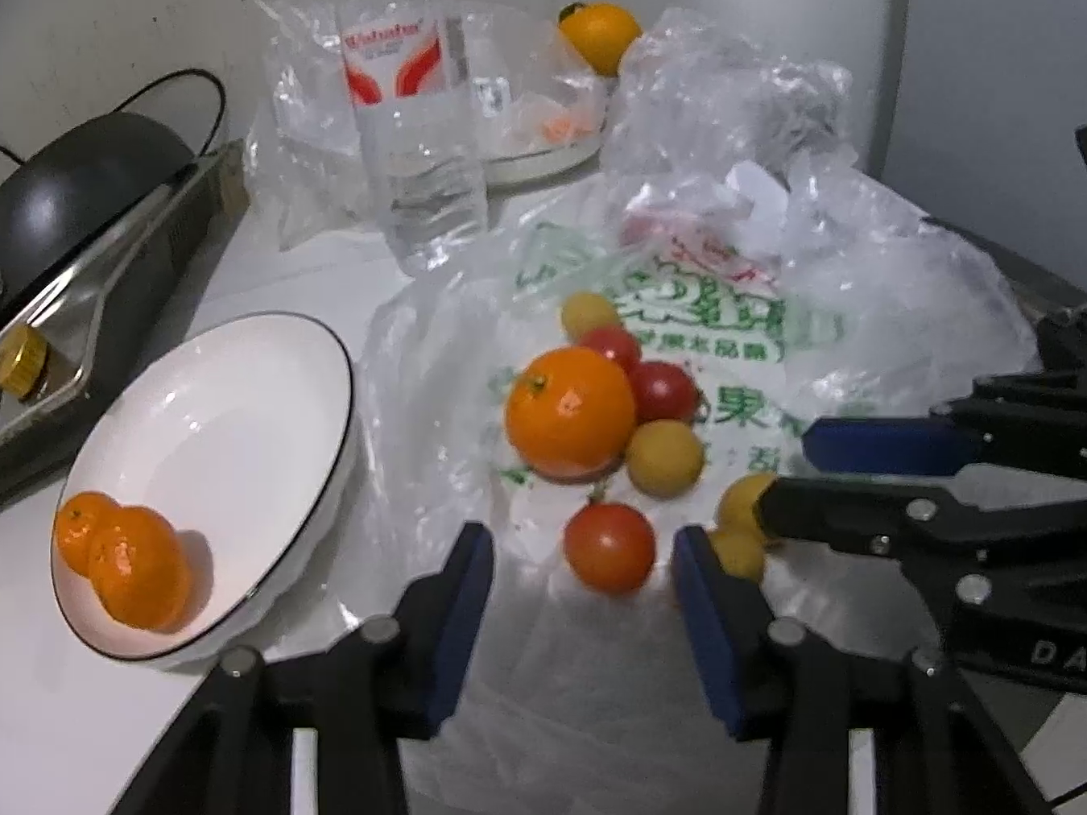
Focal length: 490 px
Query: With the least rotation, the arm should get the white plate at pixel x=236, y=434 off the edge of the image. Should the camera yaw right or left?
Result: right
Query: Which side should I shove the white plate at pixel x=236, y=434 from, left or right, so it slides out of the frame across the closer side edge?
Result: right
